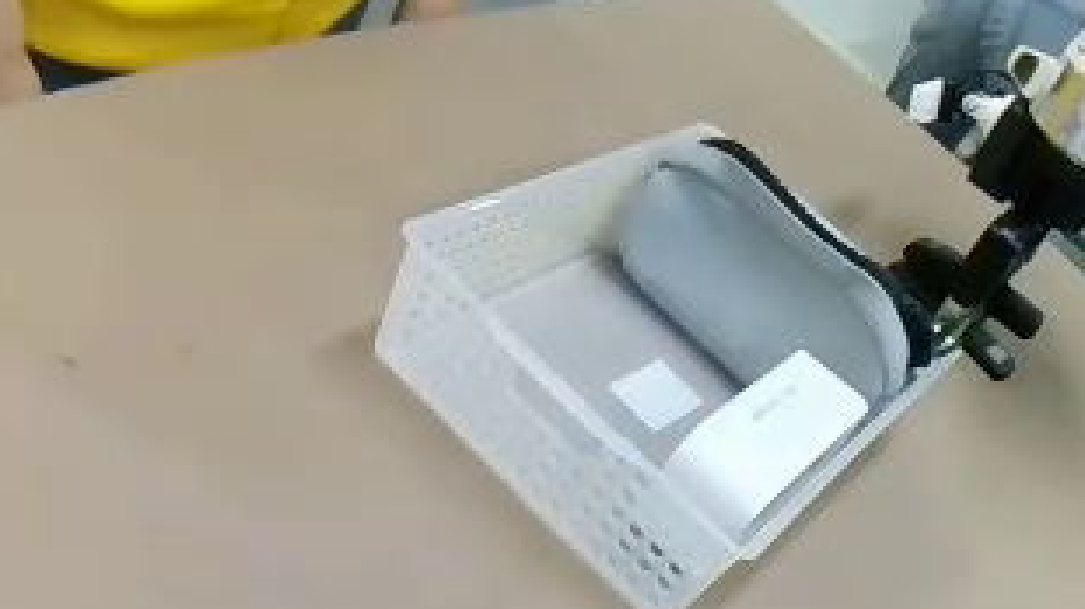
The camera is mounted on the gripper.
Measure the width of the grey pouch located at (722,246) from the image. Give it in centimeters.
My estimate is 10 cm.
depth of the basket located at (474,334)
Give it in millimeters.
About 549 mm from the camera.
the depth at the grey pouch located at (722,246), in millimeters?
Looks like 703 mm.
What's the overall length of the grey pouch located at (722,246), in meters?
0.18 m or so.
